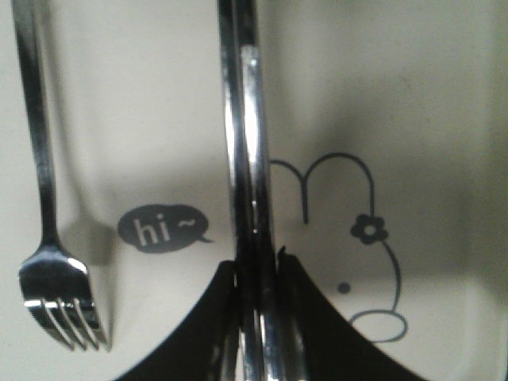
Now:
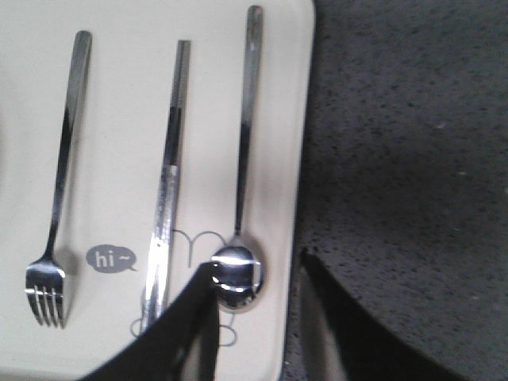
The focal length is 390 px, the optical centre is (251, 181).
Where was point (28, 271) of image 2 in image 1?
[22, 273]
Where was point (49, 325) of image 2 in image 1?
[85, 348]
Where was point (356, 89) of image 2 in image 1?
out of view
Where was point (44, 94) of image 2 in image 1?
out of view
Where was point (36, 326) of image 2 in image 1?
[64, 354]
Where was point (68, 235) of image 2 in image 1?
[76, 199]
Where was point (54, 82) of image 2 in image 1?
out of view
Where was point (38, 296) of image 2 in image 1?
[51, 311]
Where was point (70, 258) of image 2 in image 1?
[89, 238]
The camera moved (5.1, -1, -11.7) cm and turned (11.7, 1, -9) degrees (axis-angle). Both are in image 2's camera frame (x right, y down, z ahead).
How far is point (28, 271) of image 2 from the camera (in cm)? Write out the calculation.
Match in image 1: (22, 273)
Lens distortion: small
With the camera's turn undone = (22, 273) rotated by (-11.7, -1, 9) degrees = (-21, 322)
Shift in y = 322 - 271 = 51 px
Pixels from centre = 322 - 181 = 141 px
Depth = (focal length * move down - pixels from centre * move ahead) / shift = (390 * (-1) - 141 * (-11.7)) / 51 = (-390 - (-1649.7)) / 51 = 1259.7 / 51 = 24.7 cm
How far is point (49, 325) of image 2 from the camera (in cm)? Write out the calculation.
Match in image 1: (85, 348)
Lens distortion: small
With the camera's turn undone = (85, 348) rotated by (-11.7, -1, 9) degrees = (24, 421)
Shift in y = 421 - 325 = 96 px
Pixels from centre = 421 - 181 = 240 px
Depth = (focal length * move down - pixels from centre * move ahead) / shift = (390 * (-1) - 240 * (-11.7)) / 96 = (-390 - (-2808)) / 96 = 2418 / 96 = 25.2 cm
